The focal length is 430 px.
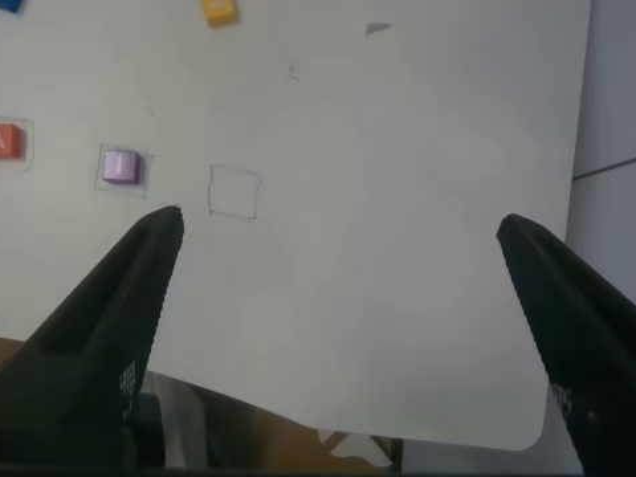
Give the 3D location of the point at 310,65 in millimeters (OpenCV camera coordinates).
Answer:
(-8, -182, 453)

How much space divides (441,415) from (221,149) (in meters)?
0.356

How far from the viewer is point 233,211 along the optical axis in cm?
43.3

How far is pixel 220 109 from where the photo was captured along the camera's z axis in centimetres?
43.8

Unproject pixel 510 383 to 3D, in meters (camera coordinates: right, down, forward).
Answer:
(0.204, 0.154, 0.458)

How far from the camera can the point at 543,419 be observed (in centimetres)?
47.7

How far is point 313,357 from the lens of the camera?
1.424 feet

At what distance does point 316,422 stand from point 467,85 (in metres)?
0.391

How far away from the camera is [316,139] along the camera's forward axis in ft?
1.473

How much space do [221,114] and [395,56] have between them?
196 millimetres

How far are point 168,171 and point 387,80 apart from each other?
0.248 meters

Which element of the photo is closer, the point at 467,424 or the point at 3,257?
the point at 3,257

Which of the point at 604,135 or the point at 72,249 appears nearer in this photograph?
the point at 72,249

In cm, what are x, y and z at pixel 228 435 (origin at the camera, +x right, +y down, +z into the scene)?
(-21.5, 47.3, 101.9)

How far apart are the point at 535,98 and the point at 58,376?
53.1 cm

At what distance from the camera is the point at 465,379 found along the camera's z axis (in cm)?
45.2

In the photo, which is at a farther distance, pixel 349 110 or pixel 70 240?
pixel 349 110

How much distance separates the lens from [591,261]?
18.59 inches

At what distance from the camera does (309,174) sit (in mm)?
446

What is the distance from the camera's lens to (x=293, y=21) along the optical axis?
0.453 meters

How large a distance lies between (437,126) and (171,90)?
281 mm
